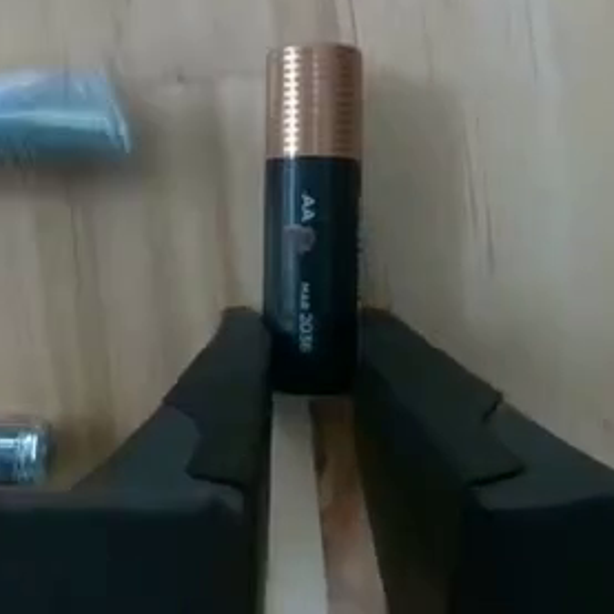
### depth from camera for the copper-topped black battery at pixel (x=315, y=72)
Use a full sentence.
The range from the camera to the copper-topped black battery at pixel (x=315, y=72) is 0.096 m.

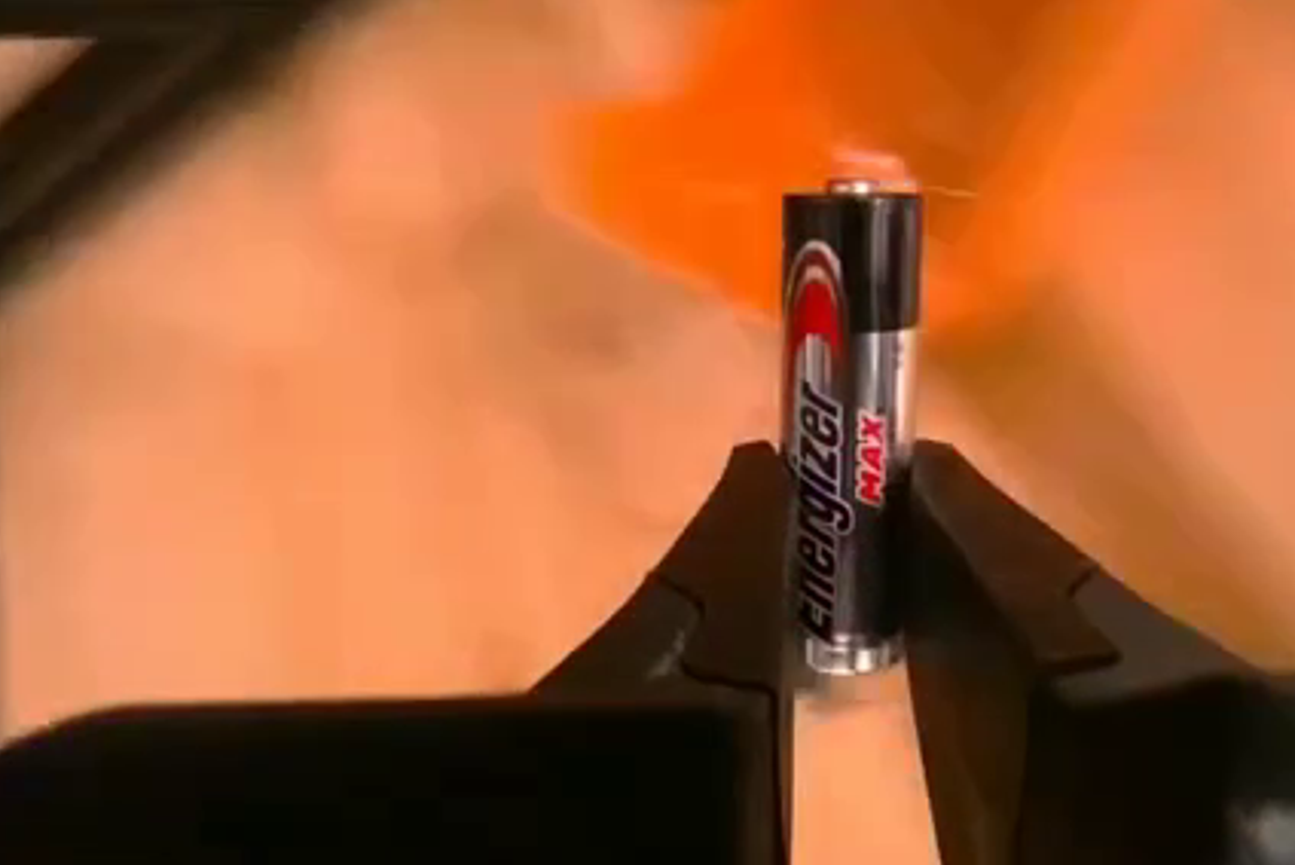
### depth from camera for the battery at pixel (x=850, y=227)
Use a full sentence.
The range from the camera to the battery at pixel (x=850, y=227) is 0.095 m.

